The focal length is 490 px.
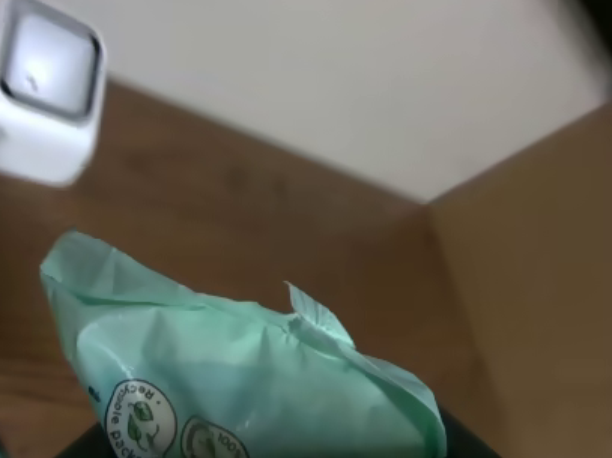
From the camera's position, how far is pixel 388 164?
33.02 inches

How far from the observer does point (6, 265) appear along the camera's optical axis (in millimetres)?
356

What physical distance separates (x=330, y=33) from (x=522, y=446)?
73.7 cm

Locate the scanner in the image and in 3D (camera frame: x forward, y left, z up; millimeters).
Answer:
(33, 90), at (360, 208, 106)

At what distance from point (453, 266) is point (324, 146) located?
1.287ft

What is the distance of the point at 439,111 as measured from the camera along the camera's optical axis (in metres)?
0.73

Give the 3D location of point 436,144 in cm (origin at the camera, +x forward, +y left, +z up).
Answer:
(82.0, -21.2, 13.7)

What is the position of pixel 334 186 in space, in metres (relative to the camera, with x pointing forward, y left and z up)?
(0.792, -0.044, 0.067)

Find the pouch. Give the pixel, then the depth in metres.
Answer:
(238,373), 0.072 metres

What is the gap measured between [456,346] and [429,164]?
0.32 m

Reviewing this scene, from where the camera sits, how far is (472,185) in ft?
3.15

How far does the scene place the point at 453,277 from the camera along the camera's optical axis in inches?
37.74

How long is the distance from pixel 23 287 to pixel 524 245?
798 mm

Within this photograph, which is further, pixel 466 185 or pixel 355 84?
pixel 466 185

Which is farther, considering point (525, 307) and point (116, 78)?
point (525, 307)

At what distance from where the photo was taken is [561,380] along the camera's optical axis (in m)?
0.82

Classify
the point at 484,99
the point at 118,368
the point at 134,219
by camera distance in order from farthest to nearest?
the point at 484,99 > the point at 134,219 > the point at 118,368

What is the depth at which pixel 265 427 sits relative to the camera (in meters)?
0.07

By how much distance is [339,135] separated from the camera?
2.379ft
